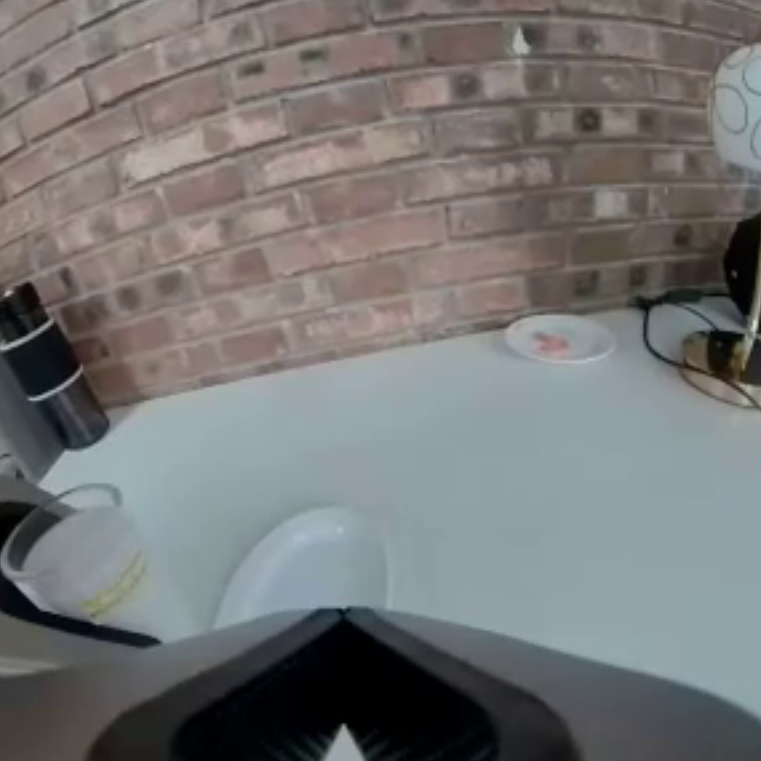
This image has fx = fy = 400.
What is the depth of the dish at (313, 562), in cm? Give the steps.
Actual size ≈ 12.3 cm
Edges: (235, 570), (389, 553)
Size in the image = √((389 - 235)² + (570 - 553)²) = 155 px
Distance from the camera = focal length × actual size / size in the image = 400 × 12.3 / 155 = 31.7 cm
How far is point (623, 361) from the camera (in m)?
0.45
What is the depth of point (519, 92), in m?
0.41
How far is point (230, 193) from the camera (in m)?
0.48
